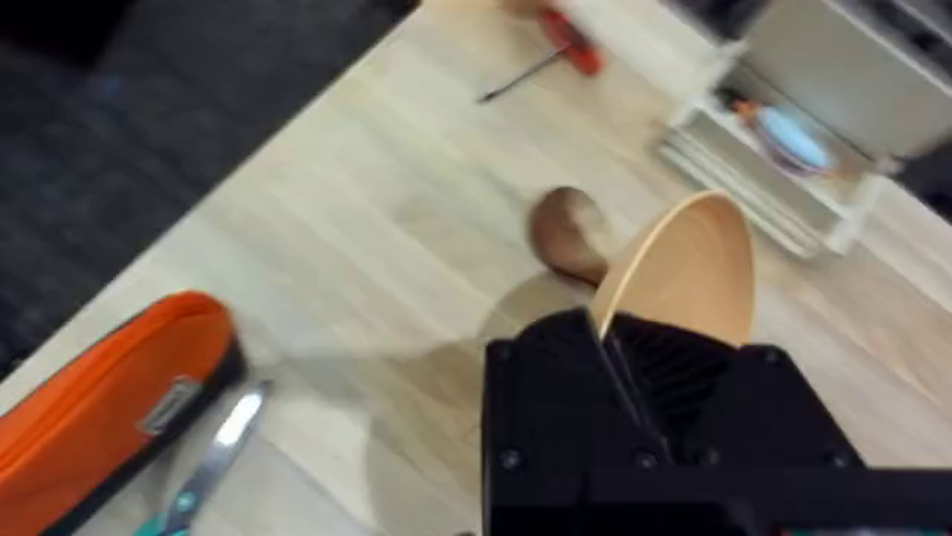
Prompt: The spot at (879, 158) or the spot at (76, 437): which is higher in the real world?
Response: The spot at (76, 437)

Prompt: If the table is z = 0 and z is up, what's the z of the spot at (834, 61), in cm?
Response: 9.0 cm

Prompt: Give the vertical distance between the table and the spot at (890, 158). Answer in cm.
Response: 5.3 cm

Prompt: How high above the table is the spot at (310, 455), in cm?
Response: 0.0 cm

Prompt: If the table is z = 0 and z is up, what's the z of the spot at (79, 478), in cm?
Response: 5.6 cm

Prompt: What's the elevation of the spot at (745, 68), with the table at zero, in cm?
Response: 4.0 cm

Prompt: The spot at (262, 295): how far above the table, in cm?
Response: 0.0 cm

